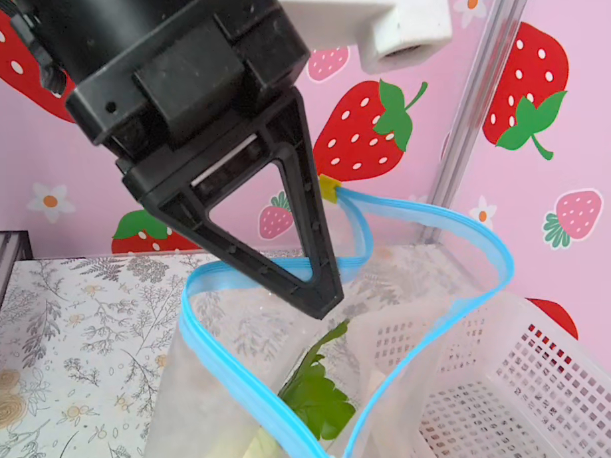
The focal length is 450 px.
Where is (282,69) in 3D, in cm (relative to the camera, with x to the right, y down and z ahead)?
(-0.7, -4.3, 13.4)

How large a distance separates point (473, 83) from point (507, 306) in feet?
1.30

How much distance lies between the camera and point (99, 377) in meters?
0.48

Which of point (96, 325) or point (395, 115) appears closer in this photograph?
point (96, 325)

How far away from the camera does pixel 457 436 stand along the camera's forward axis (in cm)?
49.4

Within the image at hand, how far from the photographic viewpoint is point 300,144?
0.17 meters

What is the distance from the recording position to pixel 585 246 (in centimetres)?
62.9

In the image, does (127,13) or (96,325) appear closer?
(127,13)

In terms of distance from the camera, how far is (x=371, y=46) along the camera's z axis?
0.18 metres

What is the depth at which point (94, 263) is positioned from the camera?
64.5 centimetres

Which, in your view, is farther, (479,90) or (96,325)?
(479,90)

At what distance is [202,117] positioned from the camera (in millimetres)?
137

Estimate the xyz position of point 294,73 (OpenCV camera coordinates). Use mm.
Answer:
(-4, -44, 140)

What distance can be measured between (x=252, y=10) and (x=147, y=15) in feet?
0.12

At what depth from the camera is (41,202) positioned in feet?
2.17

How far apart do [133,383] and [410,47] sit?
0.44 m

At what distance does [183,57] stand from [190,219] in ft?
0.17
